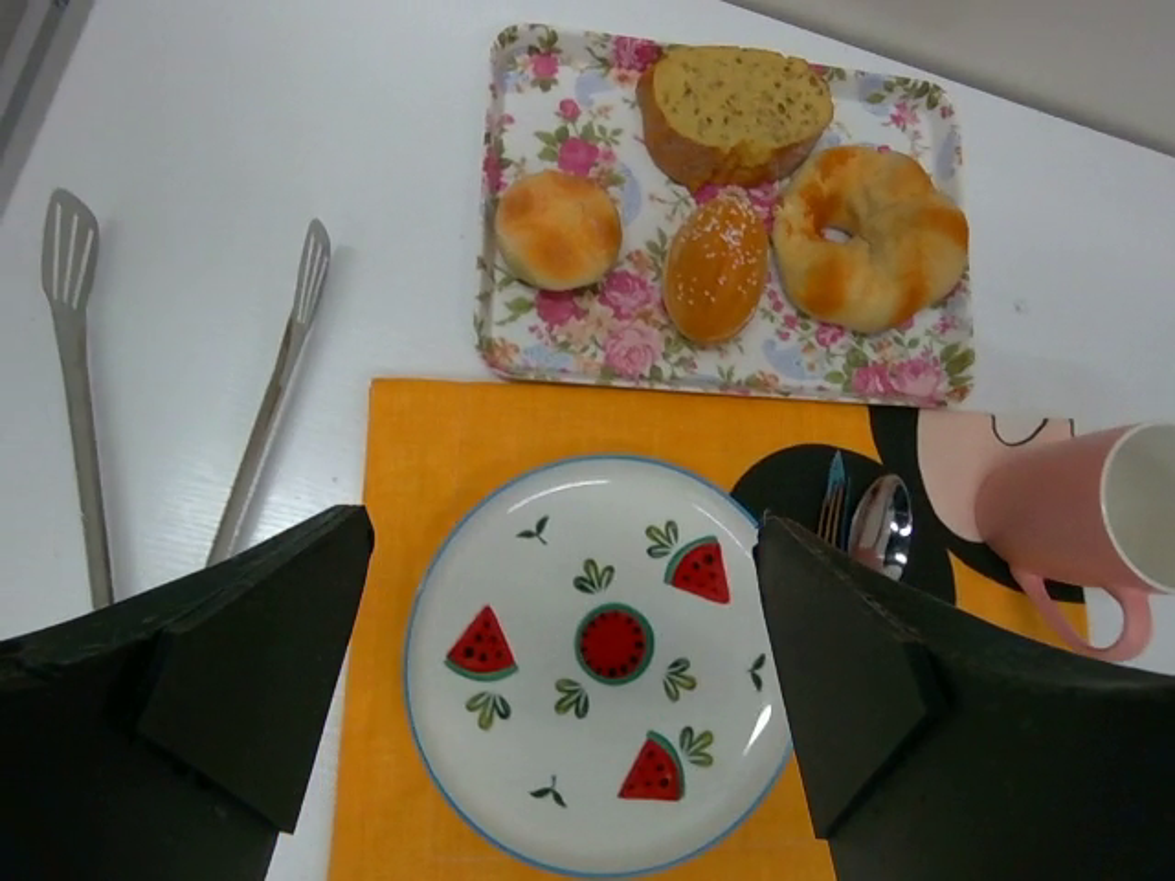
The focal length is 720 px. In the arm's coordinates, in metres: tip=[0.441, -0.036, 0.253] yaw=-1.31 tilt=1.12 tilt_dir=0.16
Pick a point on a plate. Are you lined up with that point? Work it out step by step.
Plate: pixel (597, 714)
Spot straight below the gripper: (487, 576)
Error right in the image ~ 0.058 m
Error up in the image ~ -0.068 m
Image right, in the arm's axes = (cos(yaw), sin(yaw)) = (cos(-1.31), sin(-1.31)) = (0.258, -0.966)
Image up, in the arm's axes = (-sin(yaw), cos(yaw)) = (0.966, 0.258)
Move = error right * image right + error up * image up = 0.058 * (0.258, -0.966) + (-0.068) * (0.966, 0.258) = (-0.051, -0.074) m
Goal = tip + move = (0.441, -0.036) + (-0.051, -0.074) = (0.390, -0.110) m
Length of the move = sqrt((-0.051)**2 + (-0.074)**2) = 0.090 m
Lined up (within 0.02 m)? 0.090 >= 0.02, so no
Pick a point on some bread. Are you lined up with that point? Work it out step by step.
Bread: pixel (731, 114)
Spot straight below the gripper: (487, 576)
Error right in the image ~ 0.126 m
Error up in the image ~ 0.259 m
Image right, in the arm's axes = (cos(yaw), sin(yaw)) = (cos(-1.31), sin(-1.31)) = (0.258, -0.966)
Image up, in the arm's axes = (-sin(yaw), cos(yaw)) = (0.966, 0.258)
Move = error right * image right + error up * image up = 0.126 * (0.258, -0.966) + 0.259 * (0.966, 0.258) = (0.283, -0.055) m
Goal = tip + move = (0.441, -0.036) + (0.283, -0.055) = (0.724, -0.091) m
Length of the move = sqrt(0.283**2 + (-0.055)**2) = 0.288 m
Lined up (within 0.02 m)? 0.288 >= 0.02, so no
